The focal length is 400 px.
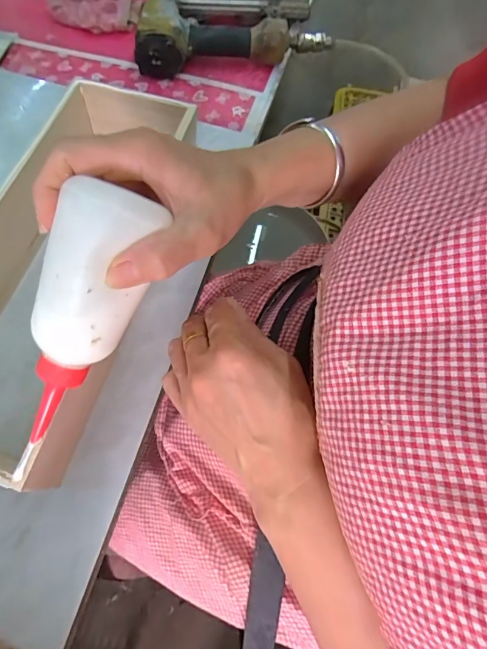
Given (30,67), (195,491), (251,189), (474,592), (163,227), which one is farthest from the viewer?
(30,67)

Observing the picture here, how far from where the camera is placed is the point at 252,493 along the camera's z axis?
269mm

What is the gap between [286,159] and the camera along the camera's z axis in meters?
0.26

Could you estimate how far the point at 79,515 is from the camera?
0.31 m

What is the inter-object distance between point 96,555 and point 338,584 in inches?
6.78

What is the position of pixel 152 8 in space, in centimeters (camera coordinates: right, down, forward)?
(-11.8, -40.3, 45.6)

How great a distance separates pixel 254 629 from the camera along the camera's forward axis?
1.204 ft

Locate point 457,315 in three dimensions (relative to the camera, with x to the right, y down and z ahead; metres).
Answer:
(0.089, -0.006, 0.190)

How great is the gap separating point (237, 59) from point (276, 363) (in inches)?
17.46

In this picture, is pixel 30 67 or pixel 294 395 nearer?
pixel 294 395

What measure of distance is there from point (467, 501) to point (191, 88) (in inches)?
20.47

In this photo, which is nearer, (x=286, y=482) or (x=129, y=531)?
(x=286, y=482)

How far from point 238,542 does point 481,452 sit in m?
0.25

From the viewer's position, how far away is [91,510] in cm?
31.0

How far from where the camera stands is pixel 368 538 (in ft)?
0.65

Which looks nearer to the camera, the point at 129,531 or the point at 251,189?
the point at 251,189

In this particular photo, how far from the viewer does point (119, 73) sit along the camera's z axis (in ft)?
1.63

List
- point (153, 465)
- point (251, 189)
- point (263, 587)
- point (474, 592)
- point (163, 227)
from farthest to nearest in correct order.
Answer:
point (153, 465) > point (263, 587) > point (251, 189) > point (163, 227) > point (474, 592)

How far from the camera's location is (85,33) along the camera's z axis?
50.9 cm

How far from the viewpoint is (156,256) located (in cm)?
19.7

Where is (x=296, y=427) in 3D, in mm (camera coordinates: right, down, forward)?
(28, 59, 260)

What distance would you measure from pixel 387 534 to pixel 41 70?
628 millimetres

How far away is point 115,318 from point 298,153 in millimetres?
164
